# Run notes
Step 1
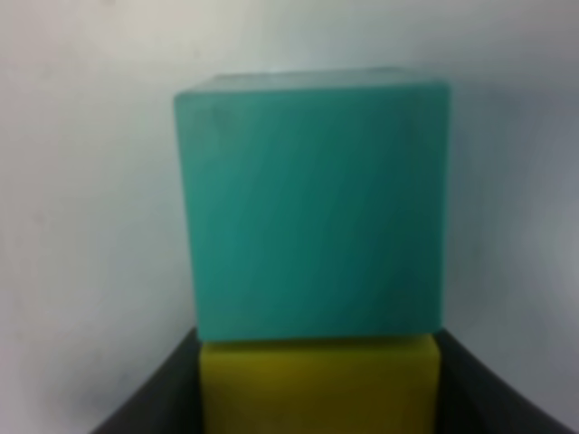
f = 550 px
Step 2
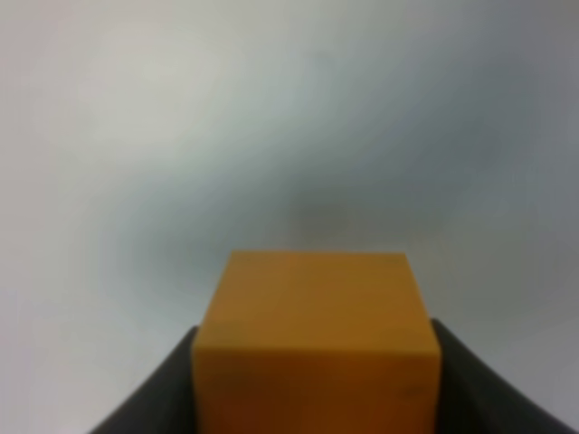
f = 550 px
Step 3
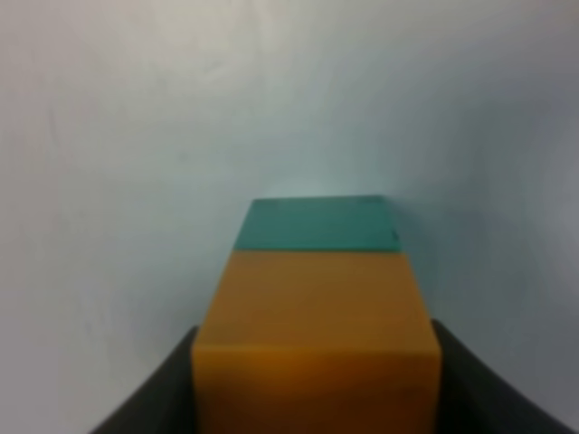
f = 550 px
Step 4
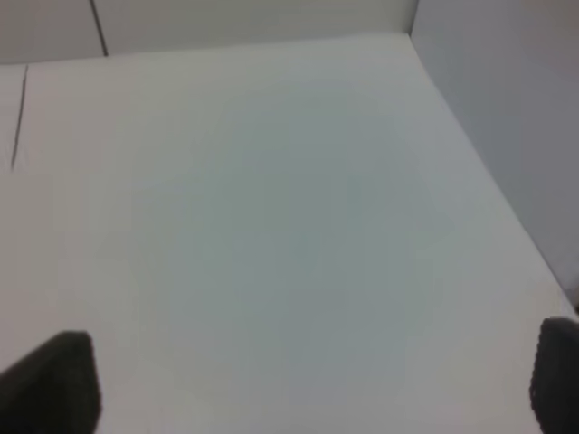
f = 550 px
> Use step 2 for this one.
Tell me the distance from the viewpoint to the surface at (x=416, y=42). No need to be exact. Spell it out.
One hundred thirty-six millimetres
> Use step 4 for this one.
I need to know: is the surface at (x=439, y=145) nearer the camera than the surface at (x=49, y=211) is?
Nope
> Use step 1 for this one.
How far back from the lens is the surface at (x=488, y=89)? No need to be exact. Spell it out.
One hundred fourteen millimetres
